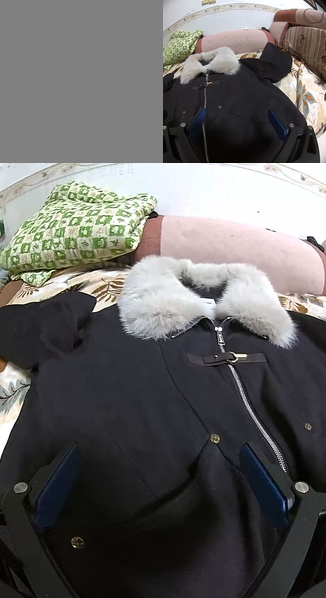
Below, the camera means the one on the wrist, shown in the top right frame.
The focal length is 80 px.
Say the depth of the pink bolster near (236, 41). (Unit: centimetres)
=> About 62.2 centimetres.
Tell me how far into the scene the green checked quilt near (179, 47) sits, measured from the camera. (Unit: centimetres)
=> 43.9 centimetres, roughly.
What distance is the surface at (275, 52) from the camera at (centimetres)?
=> The depth is 33.7 centimetres.
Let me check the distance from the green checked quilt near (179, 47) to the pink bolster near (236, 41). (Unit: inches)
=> The distance is about 20.2 inches.
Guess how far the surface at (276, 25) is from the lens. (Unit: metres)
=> I'd estimate 0.680 metres.
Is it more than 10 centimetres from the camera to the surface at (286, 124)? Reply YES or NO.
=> NO.
